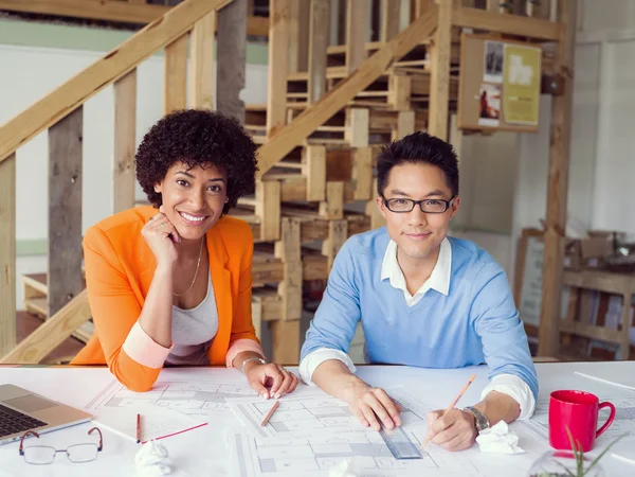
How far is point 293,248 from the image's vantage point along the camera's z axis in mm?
3654

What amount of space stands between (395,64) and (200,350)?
7.62 ft

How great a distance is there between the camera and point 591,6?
5.36m

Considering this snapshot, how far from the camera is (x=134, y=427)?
1.56 meters

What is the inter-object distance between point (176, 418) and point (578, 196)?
4.46 m

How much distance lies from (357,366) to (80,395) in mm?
713

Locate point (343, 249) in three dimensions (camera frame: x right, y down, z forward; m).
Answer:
(0.08, 0.03, 2.24)

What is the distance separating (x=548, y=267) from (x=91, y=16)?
10.7 ft

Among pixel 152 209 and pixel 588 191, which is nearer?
pixel 152 209

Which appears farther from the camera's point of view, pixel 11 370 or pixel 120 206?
pixel 120 206

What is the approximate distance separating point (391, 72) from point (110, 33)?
1867 millimetres

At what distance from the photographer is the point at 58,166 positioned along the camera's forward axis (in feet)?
9.66

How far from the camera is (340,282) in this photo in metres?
2.18

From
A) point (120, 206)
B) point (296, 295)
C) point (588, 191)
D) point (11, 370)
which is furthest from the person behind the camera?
point (588, 191)

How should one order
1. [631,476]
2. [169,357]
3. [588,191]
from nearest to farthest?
[631,476]
[169,357]
[588,191]

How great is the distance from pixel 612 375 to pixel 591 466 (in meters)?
1.05

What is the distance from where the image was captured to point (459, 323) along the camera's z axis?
2.10m

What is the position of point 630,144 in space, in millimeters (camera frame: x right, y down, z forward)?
(2104, -630, 5160)

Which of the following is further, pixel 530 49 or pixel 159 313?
pixel 530 49

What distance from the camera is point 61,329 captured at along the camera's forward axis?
3.06 metres

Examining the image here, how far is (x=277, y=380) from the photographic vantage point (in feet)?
5.99

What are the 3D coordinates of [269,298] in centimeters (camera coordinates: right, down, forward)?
(-23, 28, 362)

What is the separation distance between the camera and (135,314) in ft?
6.54
